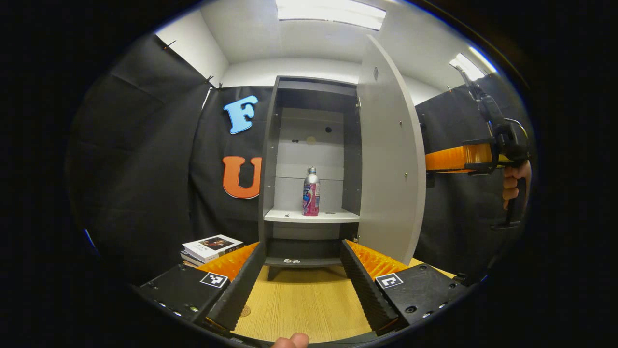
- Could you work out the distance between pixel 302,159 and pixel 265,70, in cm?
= 153.7
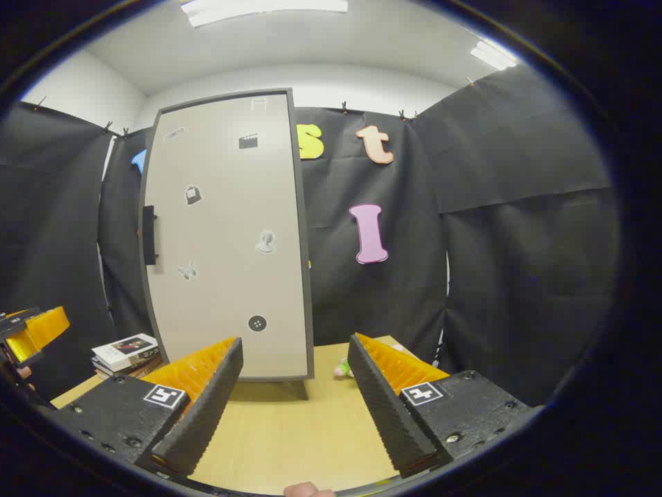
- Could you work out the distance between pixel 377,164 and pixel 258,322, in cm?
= 107.8
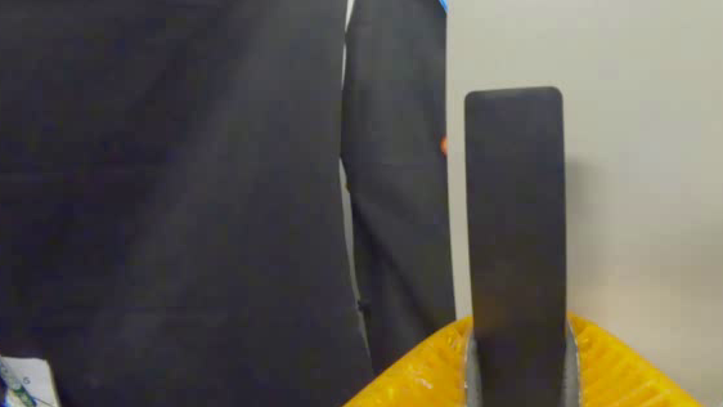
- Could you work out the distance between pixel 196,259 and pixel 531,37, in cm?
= 78.1
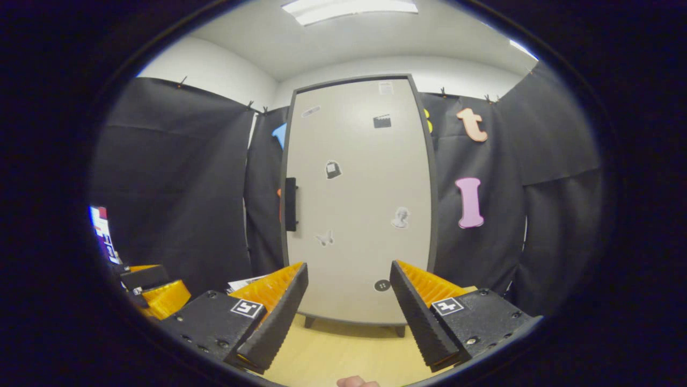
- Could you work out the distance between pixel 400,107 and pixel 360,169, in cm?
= 22.5
